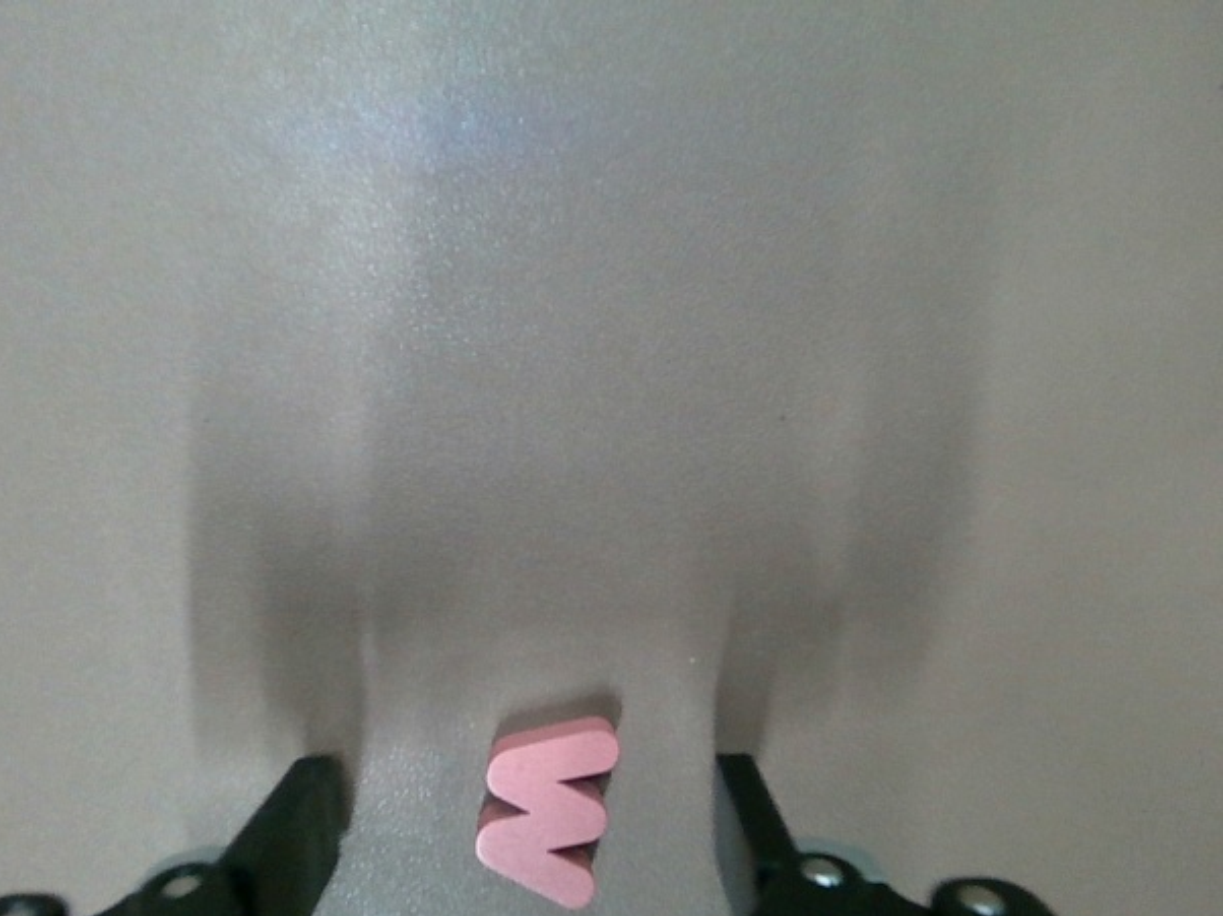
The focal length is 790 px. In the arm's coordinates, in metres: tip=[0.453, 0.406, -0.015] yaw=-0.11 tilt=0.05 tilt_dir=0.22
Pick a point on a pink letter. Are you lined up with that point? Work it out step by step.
Pink letter: pixel (535, 766)
Spot straight below the gripper: (526, 776)
Error right in the picture: about 0.002 m
Error up in the picture: about 0.011 m
Picture right, in the arm's axes = (cos(yaw), sin(yaw)) = (cos(-0.11), sin(-0.11)) = (0.994, -0.110)
Picture up, in the arm's axes = (-sin(yaw), cos(yaw)) = (0.110, 0.994)
Move = error right * picture right + error up * picture up = 0.002 * (0.994, -0.110) + 0.011 * (0.110, 0.994) = (0.003, 0.011) m
New position = tip + move = (0.453, 0.406) + (0.003, 0.011) = (0.456, 0.417) m
Length of the move = sqrt(0.003^2 + 0.011^2) = 0.011 m
Lined up (within 0.02 m)? 0.011 < 0.02, so yes
